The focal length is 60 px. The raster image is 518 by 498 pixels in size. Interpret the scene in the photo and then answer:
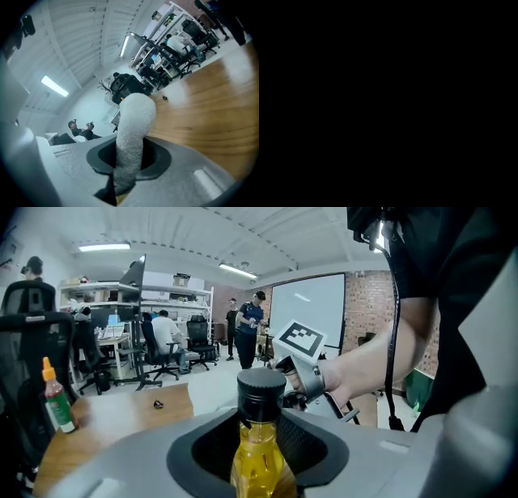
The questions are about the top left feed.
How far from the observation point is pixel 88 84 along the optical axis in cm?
254.5

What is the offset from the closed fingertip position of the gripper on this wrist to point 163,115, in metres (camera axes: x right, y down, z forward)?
(0.148, -0.001, 0.140)

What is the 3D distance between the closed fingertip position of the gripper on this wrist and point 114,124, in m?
2.449

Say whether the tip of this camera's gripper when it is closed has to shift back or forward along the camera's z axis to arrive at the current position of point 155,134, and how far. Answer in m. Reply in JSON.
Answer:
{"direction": "forward", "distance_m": 0.103}

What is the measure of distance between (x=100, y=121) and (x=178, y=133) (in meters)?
2.726

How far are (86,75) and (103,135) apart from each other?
278.5cm

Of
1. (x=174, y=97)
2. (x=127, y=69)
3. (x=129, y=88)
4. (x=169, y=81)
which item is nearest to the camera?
(x=174, y=97)

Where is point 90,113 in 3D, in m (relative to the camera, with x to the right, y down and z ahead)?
(-1.731, 0.386, 2.327)

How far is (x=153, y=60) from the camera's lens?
2221 millimetres

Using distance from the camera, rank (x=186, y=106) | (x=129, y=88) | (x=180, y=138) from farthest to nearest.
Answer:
(x=129, y=88)
(x=186, y=106)
(x=180, y=138)

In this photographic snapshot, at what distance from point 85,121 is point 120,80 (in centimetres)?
245.6

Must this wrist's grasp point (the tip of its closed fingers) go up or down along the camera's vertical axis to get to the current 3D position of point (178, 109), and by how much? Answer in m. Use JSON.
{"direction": "up", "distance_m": 0.033}

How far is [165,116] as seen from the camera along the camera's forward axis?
0.757 feet

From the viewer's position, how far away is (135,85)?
0.931m

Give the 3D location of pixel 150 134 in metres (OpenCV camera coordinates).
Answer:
(0.083, 0.125, 0.230)

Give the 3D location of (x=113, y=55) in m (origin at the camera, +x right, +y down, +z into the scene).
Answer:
(-0.915, -2.694, 2.785)

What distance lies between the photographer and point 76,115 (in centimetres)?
213.2

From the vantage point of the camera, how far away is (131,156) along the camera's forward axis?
0.238ft

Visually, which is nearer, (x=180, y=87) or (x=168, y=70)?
(x=180, y=87)

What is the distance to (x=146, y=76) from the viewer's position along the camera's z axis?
6.847 feet

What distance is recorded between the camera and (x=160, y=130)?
0.668 ft

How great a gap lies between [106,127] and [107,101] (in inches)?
44.57

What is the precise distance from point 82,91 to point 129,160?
3.294 m

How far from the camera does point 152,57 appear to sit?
1.988 m

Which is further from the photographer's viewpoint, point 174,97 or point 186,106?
point 174,97

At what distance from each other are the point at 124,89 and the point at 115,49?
123.14 inches

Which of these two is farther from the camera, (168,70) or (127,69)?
(127,69)
